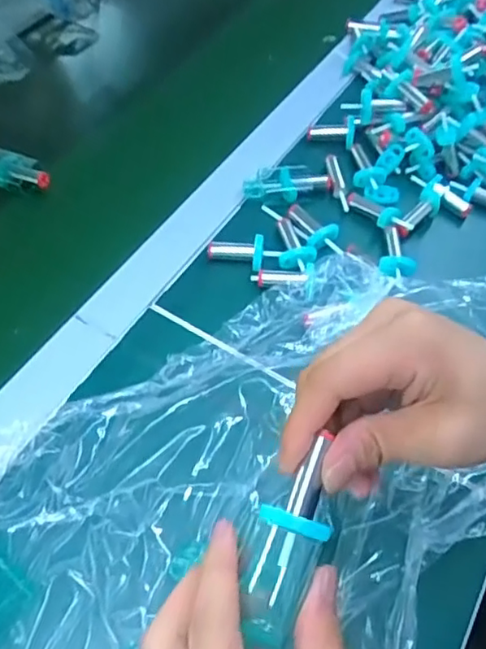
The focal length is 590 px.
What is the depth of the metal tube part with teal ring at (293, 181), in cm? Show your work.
Edge pixels: (242, 184), (332, 184)
True size ≈ 8.1 cm
Size in the image = 332 - 242 = 90 px
Distance = focal length * true size / size in the image = 590 * 8.1 / 90 = 53.1 cm
